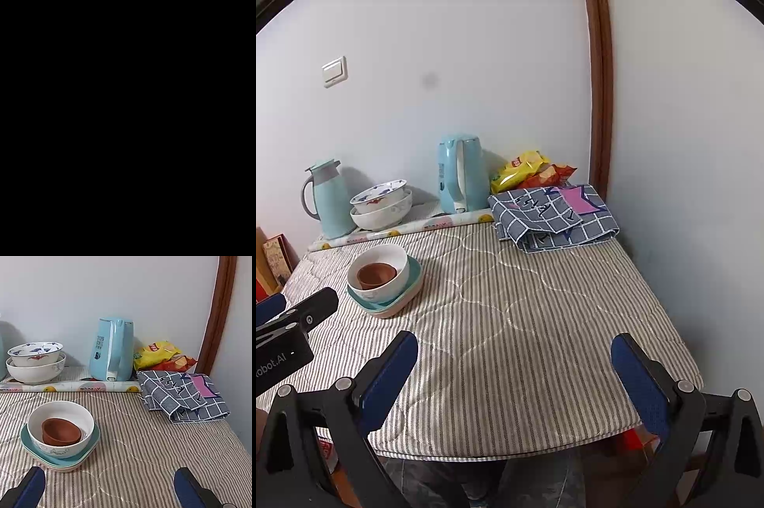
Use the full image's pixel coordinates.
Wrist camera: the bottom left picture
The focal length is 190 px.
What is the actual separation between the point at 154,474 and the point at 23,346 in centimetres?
57.7

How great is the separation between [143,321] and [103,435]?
18.60 inches

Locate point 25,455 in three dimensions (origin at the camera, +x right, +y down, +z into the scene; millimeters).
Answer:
(-199, 140, 319)

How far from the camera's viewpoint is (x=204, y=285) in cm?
67.8

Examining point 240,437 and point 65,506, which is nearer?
point 65,506

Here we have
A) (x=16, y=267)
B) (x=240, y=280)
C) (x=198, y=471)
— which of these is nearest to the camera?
(x=198, y=471)

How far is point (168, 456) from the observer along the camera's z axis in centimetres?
38.2

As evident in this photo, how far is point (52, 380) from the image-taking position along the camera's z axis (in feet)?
1.93

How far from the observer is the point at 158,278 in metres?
0.64

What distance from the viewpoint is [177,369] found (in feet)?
2.01

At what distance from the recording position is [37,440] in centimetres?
27.2

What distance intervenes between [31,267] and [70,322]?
261 mm

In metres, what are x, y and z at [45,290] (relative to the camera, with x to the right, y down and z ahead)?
(-0.263, -0.330, 0.562)

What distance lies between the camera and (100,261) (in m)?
0.56

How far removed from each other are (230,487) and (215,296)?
0.71 m

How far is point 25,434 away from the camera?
0.32 m

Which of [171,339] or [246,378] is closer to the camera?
[246,378]

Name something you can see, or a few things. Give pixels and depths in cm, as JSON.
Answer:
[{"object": "tablecloth", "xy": [113, 498], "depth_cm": 27.6}, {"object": "white bowl", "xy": [61, 410], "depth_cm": 36.2}, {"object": "teal plate", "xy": [63, 462], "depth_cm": 28.9}, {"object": "grey-blue cloth", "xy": [184, 395], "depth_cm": 55.9}, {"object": "pale blue kettle", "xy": [111, 350], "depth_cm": 51.0}]
